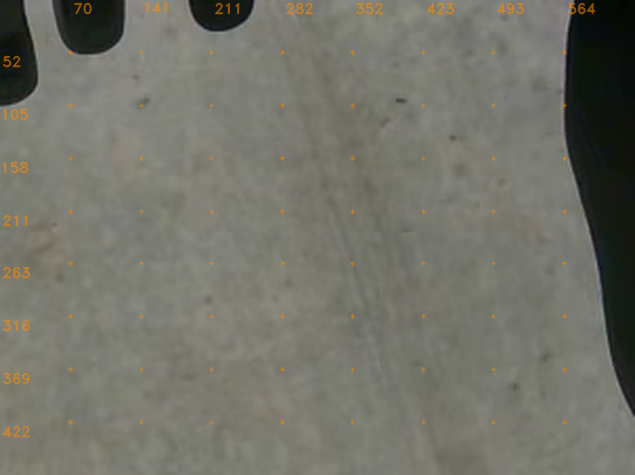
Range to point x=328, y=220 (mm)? ~714 millimetres.
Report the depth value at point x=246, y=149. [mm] ~700 millimetres.
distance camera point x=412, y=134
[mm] ~736 millimetres.
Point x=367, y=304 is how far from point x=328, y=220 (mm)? ~80 millimetres.
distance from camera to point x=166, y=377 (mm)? ~673 millimetres.
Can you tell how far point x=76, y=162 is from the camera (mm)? ~665 millimetres.
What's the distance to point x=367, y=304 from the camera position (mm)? ~718 millimetres.
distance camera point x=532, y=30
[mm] ~768 millimetres.
